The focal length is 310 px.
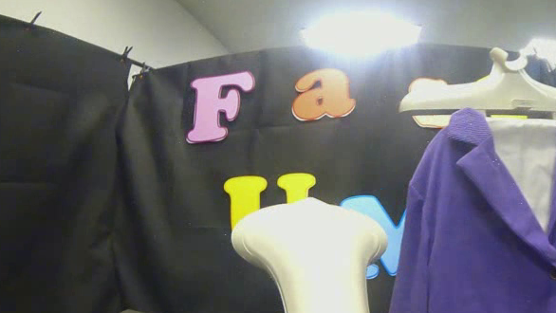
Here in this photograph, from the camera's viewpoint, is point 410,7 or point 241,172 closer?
point 241,172

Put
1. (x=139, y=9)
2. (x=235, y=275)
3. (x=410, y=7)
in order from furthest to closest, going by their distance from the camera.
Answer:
(x=410, y=7) > (x=139, y=9) > (x=235, y=275)

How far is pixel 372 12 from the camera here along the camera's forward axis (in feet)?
7.983

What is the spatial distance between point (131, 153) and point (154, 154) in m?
0.089

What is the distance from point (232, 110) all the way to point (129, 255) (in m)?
0.692

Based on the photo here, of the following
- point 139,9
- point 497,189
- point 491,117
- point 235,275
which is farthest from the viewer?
point 139,9

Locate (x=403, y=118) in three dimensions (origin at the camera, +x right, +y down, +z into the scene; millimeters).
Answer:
(416, -162, 990)

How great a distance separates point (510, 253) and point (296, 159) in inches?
31.58

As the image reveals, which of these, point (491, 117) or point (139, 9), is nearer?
point (491, 117)

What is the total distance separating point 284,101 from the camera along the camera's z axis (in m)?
1.132

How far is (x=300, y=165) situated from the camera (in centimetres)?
105.0

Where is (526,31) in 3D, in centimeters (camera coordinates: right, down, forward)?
(229.5, -162.1, 214.3)

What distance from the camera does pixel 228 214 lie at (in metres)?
1.014

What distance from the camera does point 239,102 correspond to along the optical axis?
1.145m

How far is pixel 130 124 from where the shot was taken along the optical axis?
1.106m

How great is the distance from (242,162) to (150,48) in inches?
48.22

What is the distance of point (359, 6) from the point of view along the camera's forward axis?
2354mm

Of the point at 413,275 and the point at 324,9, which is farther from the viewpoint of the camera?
the point at 324,9

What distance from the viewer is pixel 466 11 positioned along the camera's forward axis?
83.83 inches

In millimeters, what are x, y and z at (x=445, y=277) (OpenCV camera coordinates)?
(215, 177, 331)

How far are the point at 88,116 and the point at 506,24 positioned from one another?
3.260 metres

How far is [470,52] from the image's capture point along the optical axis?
1053mm

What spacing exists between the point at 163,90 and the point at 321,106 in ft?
2.050
